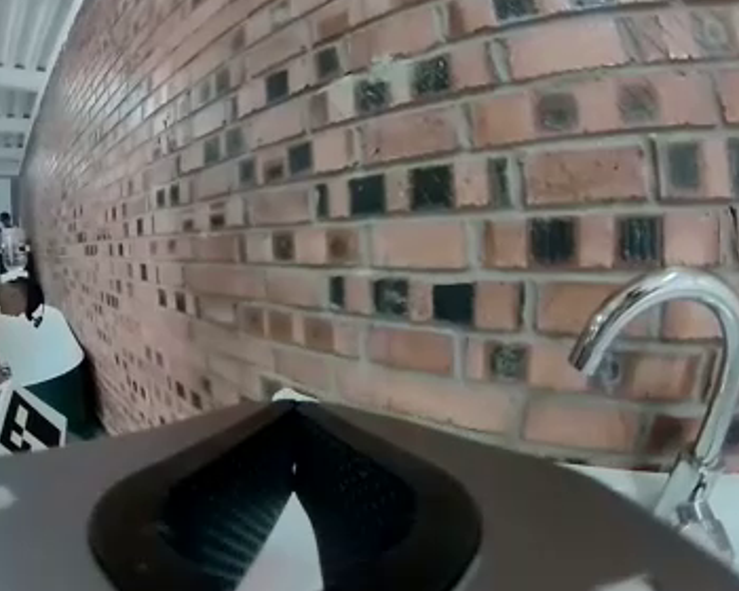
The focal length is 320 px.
[request] The spot at (131, 414) is how far from the camera? In cm, please.
[reply] I'd say 103.4 centimeters.
[request] The spot at (484, 49) is how far from the camera? In cm, please.
[reply] I'd say 26.8 centimeters.
[request] The spot at (400, 60) is how far from the camera? In cm, please.
[reply] I'd say 30.8 centimeters.
[request] The spot at (355, 136) is how far from the camera? In cm, please.
[reply] I'd say 35.8 centimeters.
[request] The spot at (588, 231) is how far from the camera? In cm, please.
[reply] I'd say 27.4 centimeters.
[request] The spot at (448, 36) is how far from the camera? In cm, please.
[reply] I'd say 27.9 centimeters.
[request] Distance of the spot at (355, 136) relative to the spot at (400, 60)? In cm, please.
[reply] My estimate is 10.3 centimeters.
[request] Please report the distance between the lens and the spot at (157, 345). In cm, please.
[reply] It's 75.2 centimeters away.
